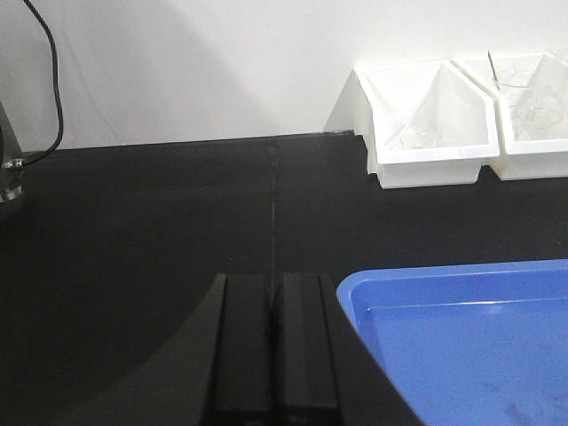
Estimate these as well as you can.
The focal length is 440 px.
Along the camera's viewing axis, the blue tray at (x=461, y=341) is 387 mm out.
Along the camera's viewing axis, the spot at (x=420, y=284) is 416 mm out.
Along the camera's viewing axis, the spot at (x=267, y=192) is 626 mm out.
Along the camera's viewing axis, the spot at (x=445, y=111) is 670 mm out.
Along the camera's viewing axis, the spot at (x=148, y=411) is 64 mm out.
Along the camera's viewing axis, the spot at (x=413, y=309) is 422 mm out.
